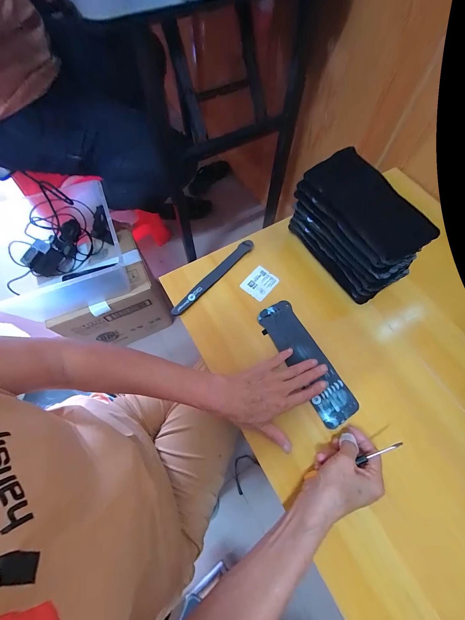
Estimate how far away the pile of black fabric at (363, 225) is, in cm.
41.8
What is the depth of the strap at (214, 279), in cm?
45.3
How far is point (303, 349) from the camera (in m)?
0.395
